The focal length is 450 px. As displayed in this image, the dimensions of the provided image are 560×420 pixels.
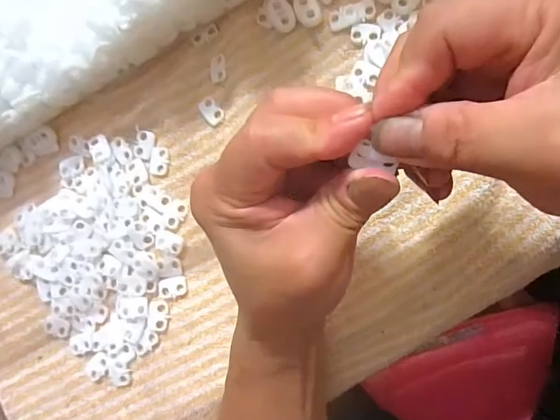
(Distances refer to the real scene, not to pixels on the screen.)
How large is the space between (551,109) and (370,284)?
0.161 metres

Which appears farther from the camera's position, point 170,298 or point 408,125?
point 170,298

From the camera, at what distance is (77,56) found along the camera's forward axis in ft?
0.916

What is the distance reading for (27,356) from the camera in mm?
322

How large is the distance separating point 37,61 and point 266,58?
0.135 m

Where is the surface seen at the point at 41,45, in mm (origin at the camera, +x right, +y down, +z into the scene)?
(-141, -98, 286)

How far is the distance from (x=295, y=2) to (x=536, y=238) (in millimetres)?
204

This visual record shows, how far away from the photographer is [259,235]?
0.175 m

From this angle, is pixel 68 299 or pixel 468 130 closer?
pixel 468 130

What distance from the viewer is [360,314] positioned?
263mm

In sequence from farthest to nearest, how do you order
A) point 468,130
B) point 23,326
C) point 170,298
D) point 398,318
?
point 23,326, point 170,298, point 398,318, point 468,130

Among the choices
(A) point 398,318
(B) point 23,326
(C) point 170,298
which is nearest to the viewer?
(A) point 398,318

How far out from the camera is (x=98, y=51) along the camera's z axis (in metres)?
0.272

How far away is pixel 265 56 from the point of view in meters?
0.292

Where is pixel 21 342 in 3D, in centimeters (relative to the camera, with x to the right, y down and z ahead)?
(-17.5, 9.1, 32.4)

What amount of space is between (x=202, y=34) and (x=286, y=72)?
0.062 metres

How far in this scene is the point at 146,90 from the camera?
12.13 inches

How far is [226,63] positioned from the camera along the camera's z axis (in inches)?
11.69

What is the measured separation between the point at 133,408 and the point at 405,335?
0.182 m

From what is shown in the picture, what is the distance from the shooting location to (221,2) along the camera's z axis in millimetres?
279

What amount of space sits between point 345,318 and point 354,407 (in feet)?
0.618

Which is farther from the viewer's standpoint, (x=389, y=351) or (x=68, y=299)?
(x=68, y=299)

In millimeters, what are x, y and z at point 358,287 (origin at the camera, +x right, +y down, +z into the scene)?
(49, 47, 264)
